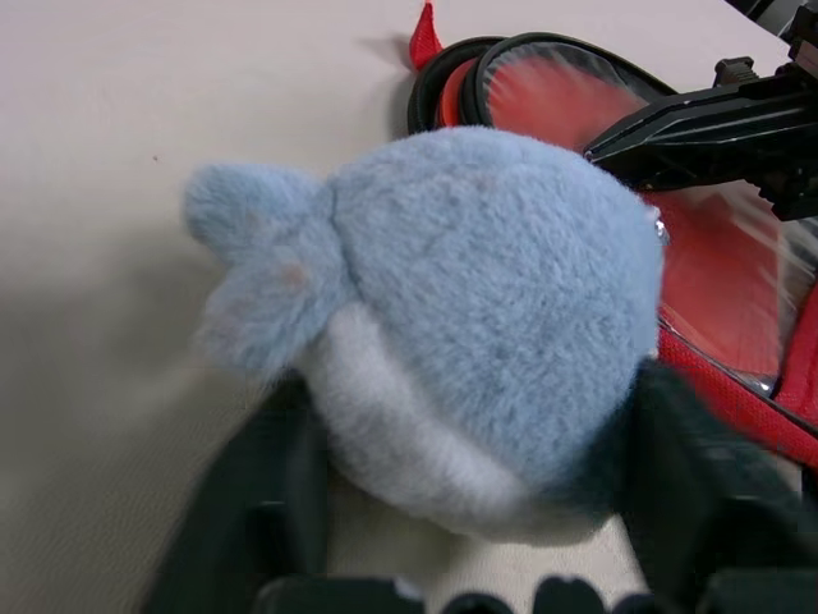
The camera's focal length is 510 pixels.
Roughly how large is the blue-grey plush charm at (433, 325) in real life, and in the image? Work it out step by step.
Physical size ≈ 6.4 cm
Edge pixels: (412, 137), (457, 530)
Size in pixels = √((457 − 412)² + (530 − 137)²) = 396 px
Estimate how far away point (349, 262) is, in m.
0.07
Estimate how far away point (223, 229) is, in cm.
7.6
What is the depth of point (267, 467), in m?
0.07
